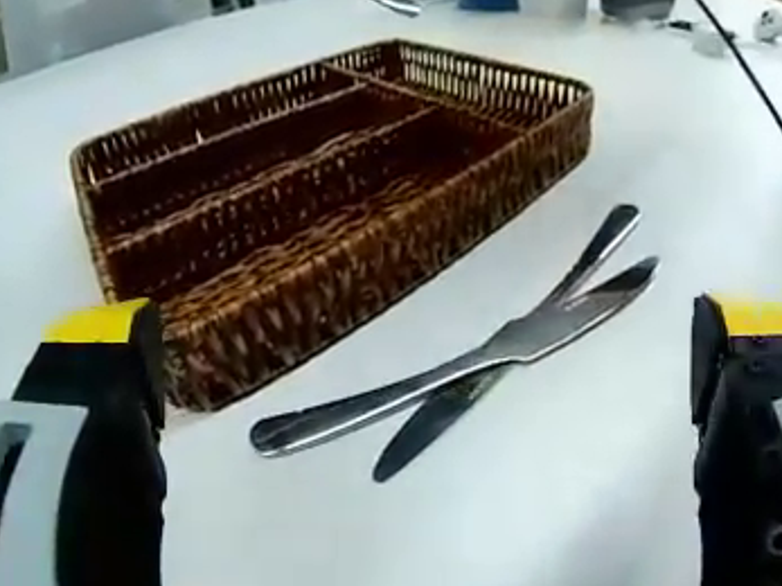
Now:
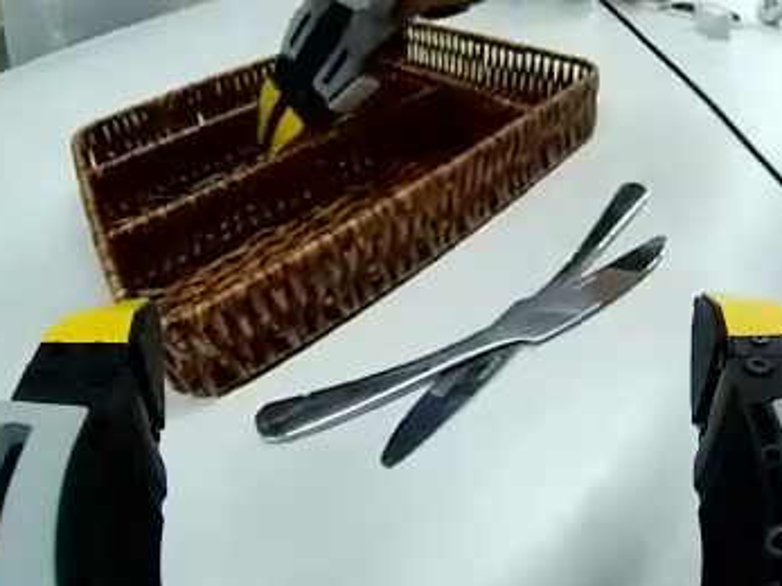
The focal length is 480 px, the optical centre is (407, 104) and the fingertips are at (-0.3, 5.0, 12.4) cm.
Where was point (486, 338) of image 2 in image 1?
[478, 357]
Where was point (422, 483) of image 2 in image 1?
[416, 496]
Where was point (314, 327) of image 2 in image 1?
[308, 346]
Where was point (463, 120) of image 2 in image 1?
[457, 142]
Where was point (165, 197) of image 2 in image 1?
[163, 214]
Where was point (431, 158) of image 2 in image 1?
[425, 180]
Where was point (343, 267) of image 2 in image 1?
[337, 286]
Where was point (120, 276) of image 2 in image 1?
[118, 292]
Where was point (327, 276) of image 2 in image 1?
[321, 296]
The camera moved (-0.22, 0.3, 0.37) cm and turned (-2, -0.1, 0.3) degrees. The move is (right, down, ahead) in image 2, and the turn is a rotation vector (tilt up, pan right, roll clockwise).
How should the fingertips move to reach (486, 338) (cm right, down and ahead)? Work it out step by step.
Match in image 1: (478, 357)
Lens distortion: too large to triangulate
Depth by eye ≈ 20.0 cm
Right of the camera ≈ 3.6 cm
Down from the camera ≈ 10.8 cm
From the fingertips = (right, down, depth) - fingertips = (3.6, 10.8, 20.0) - (-0.3, 5.0, 12.4) = (3.9, 5.8, 7.6) cm
Would the fingertips close on that exact spot? no
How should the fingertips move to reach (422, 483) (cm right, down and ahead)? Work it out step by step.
Match in image 1: (416, 496)
Lens distortion: too large to triangulate
Depth by eye ≈ 13.8 cm
Right of the camera ≈ 0.6 cm
Down from the camera ≈ 14.2 cm
From the fingertips = (right, down, depth) - fingertips = (0.6, 14.2, 13.8) - (-0.3, 5.0, 12.4) = (0.9, 9.2, 1.4) cm
Would the fingertips close on that exact spot? no
